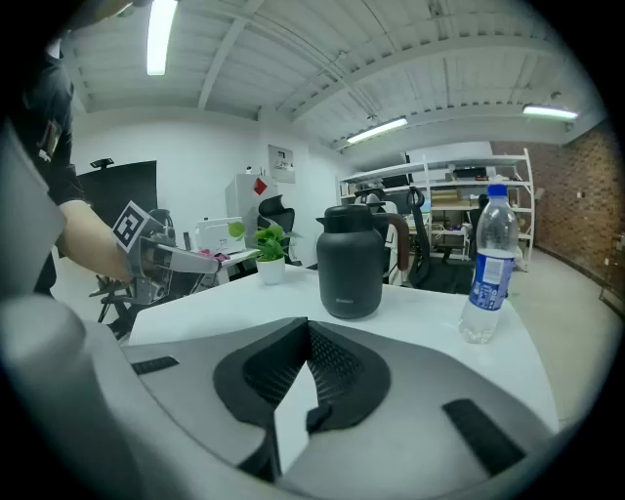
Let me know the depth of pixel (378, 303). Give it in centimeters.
27.6 centimeters
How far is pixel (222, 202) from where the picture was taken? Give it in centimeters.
173.1 centimeters
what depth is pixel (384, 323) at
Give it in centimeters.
23.5 centimeters
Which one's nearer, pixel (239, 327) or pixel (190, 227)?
pixel (239, 327)
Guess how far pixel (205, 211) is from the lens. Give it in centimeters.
159.8 centimeters
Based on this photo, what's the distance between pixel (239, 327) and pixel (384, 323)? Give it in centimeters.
28.2 centimeters
